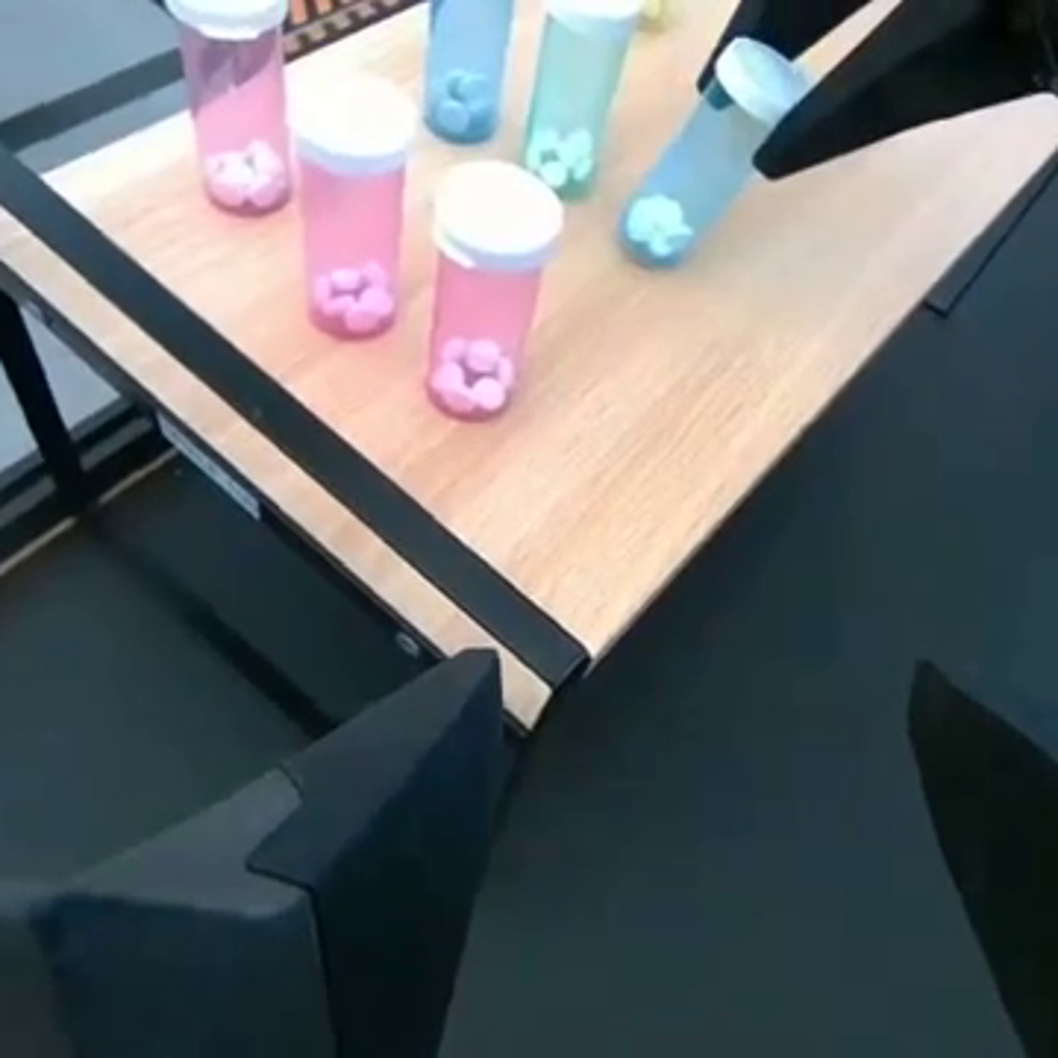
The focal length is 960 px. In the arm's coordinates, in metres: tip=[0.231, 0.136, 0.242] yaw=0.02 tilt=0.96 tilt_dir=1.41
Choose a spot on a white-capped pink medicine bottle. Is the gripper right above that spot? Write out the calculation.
White-capped pink medicine bottle: pixel (501, 207)
Going straight down, the gripper lands at: (470, 1001)
Gap right in the image ≈ -0.027 m (measured parallel to the ground, though from here the point appears right of the landing spot)
Gap up in the image ≈ 0.119 m
Image right, in the arm's axes = (cos(yaw), sin(yaw)) = (cos(0.02), sin(0.02)) = (1.000, 0.020)
Image up, in the arm's axes = (-sin(yaw), cos(yaw)) = (-0.020, 1.000)
Move = gap right × image right + gap up × image up = -0.027 × (1.000, 0.020) + 0.119 × (-0.020, 1.000) = (-0.029, 0.118) m
New position = tip + move = (0.231, 0.136) + (-0.029, 0.118) = (0.202, 0.254) m
Length of the move = √((-0.029)² + 0.118²) = 0.122 m
Lined up (within 0.02 m)? 0.122 ≥ 0.02, so no
